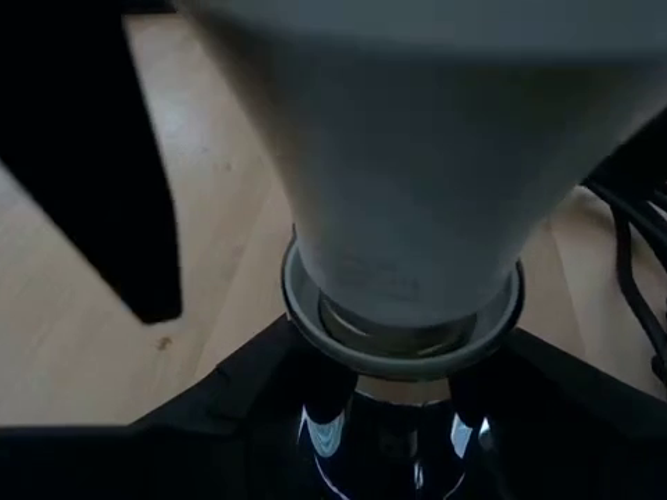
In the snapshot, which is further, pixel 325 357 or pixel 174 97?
pixel 174 97

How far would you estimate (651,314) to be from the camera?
0.477ft

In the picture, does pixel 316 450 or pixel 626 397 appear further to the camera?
pixel 316 450

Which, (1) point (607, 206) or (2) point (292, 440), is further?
(1) point (607, 206)

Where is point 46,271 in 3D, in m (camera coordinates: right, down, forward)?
(-0.120, 0.009, 0.191)

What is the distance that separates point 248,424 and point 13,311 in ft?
0.53

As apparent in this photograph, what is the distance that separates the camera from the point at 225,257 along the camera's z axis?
0.19 m

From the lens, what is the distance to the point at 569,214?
191mm

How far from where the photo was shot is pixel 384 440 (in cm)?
9.8

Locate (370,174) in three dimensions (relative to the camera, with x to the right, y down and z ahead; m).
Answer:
(0.004, -0.008, 0.050)

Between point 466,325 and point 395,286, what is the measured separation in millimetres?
19

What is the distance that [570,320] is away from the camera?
0.503 ft

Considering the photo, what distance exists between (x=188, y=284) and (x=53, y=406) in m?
0.06

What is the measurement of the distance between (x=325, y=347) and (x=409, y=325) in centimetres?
1.5

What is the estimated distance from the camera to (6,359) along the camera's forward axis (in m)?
0.16

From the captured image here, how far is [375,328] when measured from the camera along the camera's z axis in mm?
76

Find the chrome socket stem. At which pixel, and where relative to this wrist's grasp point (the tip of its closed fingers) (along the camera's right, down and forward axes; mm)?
(385, 438), offset (-2, 21, -12)

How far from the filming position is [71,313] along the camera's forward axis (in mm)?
173
